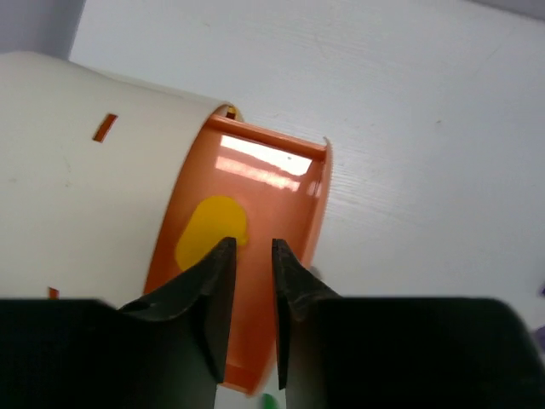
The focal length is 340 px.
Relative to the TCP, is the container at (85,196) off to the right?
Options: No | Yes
No
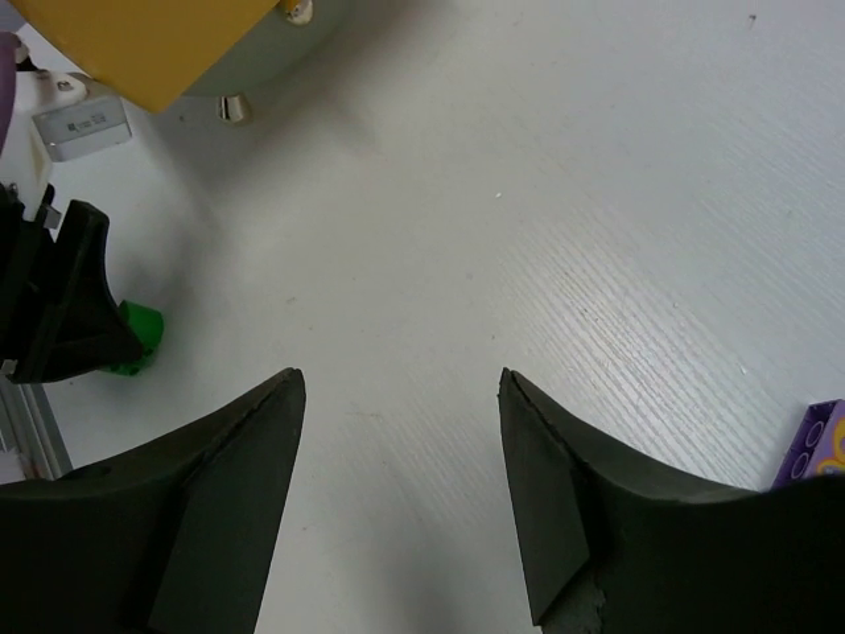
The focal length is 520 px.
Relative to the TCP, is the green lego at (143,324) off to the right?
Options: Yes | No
No
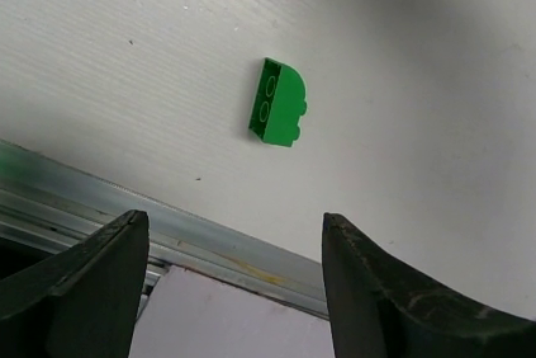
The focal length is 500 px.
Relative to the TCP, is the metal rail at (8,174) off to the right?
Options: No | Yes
No
